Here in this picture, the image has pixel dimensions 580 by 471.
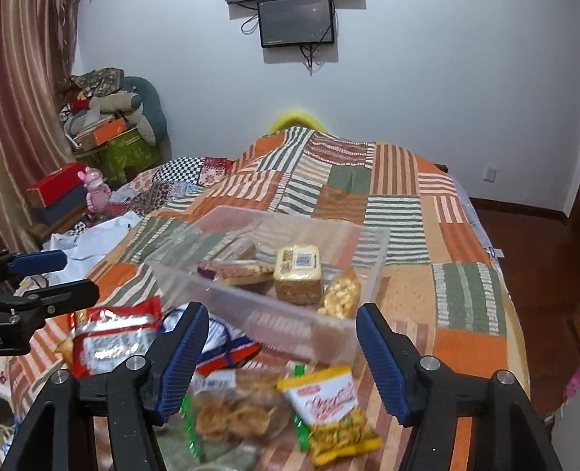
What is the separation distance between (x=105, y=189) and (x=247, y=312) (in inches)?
42.66

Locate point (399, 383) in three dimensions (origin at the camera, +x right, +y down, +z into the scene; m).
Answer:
(0.033, 0.043, 0.069)

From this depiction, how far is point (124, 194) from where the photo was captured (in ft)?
3.48

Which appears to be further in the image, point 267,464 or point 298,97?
point 298,97

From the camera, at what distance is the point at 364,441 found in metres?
0.16

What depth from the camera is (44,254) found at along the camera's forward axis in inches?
6.48

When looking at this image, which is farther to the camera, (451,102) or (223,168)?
(451,102)

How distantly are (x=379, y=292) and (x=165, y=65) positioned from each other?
1830mm

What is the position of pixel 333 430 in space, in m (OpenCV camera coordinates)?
(0.033, 0.143, 0.165)

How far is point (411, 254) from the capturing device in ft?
1.32

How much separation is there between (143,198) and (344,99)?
115.6cm

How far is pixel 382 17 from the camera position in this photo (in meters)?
1.06

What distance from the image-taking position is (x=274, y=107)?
1.49 m

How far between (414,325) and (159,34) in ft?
6.46

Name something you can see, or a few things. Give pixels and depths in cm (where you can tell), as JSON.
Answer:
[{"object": "yellow packet", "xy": [334, 410], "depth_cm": 18.2}, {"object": "clear plastic bin", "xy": [336, 333]}, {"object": "soft patchwork quilt", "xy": [460, 221], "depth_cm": 48.7}]

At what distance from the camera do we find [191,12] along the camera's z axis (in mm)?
1185

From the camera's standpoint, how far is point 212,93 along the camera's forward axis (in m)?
1.49

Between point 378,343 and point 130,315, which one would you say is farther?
point 130,315
